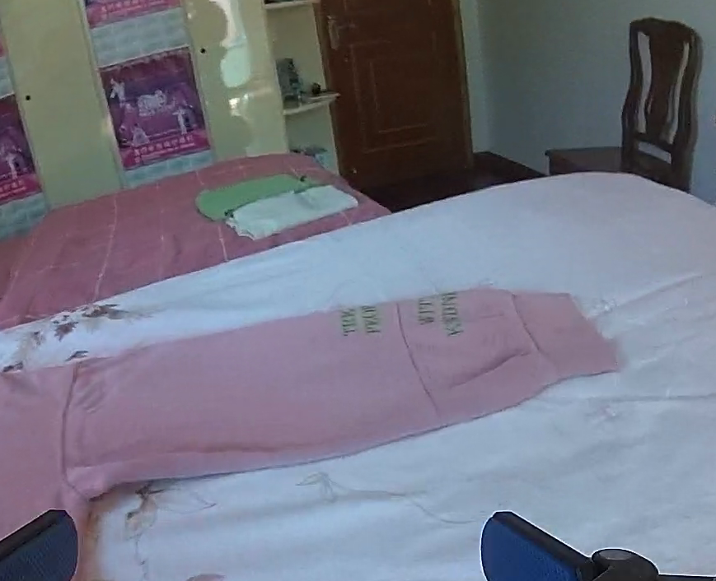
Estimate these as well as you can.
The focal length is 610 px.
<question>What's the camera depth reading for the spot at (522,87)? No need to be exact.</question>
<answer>The camera's distance to the spot at (522,87) comes out to 2.9 meters.</answer>
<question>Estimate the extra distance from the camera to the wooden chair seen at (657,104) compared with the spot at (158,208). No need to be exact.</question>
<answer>The additional distance from the camera to the wooden chair seen at (657,104), beyond the spot at (158,208), is 0.3 meters.</answer>
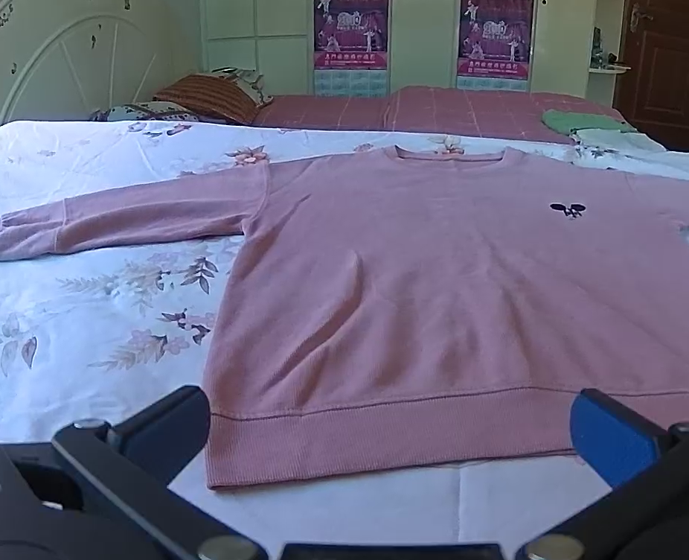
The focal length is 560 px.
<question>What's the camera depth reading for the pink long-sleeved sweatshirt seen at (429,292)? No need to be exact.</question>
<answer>The camera's distance to the pink long-sleeved sweatshirt seen at (429,292) comes out to 0.5 meters.</answer>
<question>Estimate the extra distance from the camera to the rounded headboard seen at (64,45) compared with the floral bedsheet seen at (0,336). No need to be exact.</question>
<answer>The additional distance from the camera to the rounded headboard seen at (64,45), beyond the floral bedsheet seen at (0,336), is 1.0 meters.</answer>
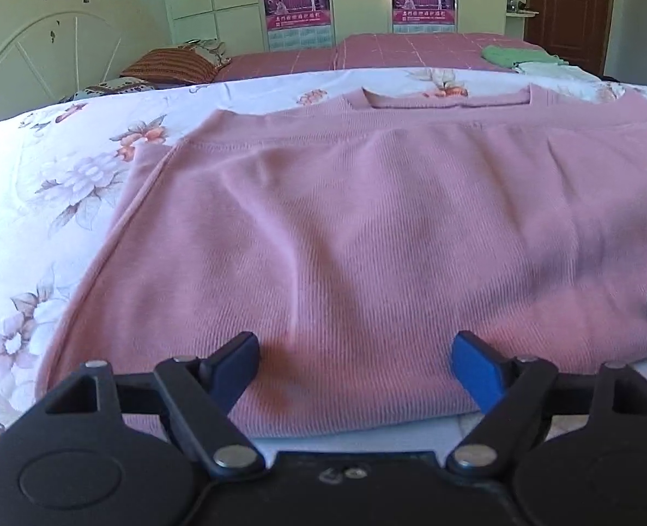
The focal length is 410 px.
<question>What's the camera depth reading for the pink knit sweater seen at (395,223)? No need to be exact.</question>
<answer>The camera's distance to the pink knit sweater seen at (395,223) comes out to 0.2 meters.</answer>
